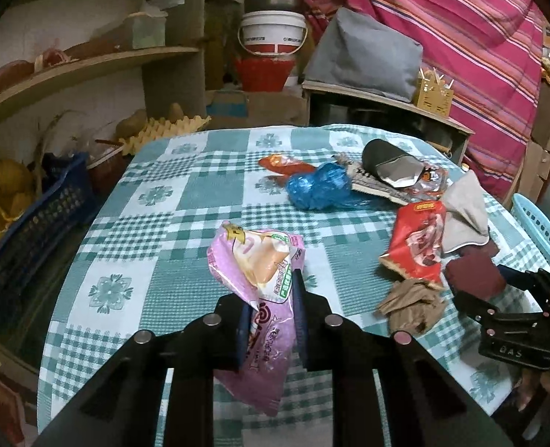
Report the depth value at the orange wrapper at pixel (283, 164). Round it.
Roughly 10 inches from the viewpoint.
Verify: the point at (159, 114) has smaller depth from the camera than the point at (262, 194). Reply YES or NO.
NO
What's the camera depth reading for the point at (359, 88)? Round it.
Somewhere near 31 inches.
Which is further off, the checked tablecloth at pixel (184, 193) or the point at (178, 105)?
Probably the point at (178, 105).
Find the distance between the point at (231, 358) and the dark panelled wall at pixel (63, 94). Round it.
I can't answer that: there isn't a dark panelled wall in the photo.
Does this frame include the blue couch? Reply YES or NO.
NO
